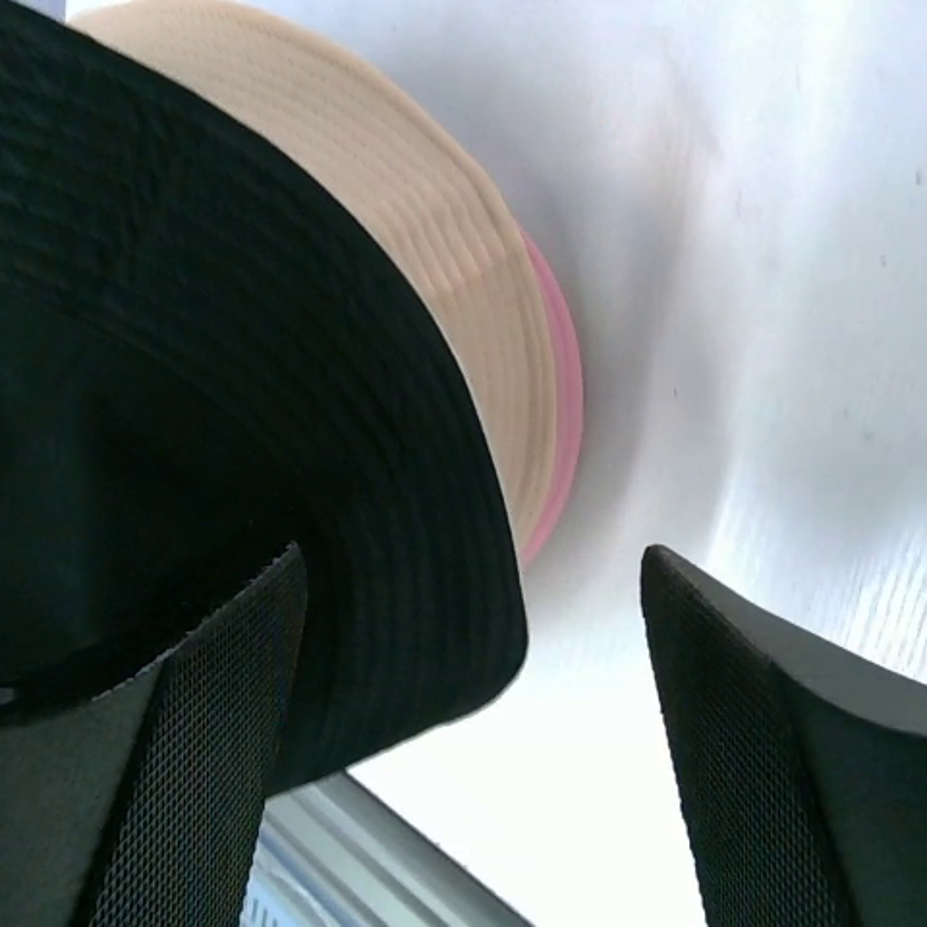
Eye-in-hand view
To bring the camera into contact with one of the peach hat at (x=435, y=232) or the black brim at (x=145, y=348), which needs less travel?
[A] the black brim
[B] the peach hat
A
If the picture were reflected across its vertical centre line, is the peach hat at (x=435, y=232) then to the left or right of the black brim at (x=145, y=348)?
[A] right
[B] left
B
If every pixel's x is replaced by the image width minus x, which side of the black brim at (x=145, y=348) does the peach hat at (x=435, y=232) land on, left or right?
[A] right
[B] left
B
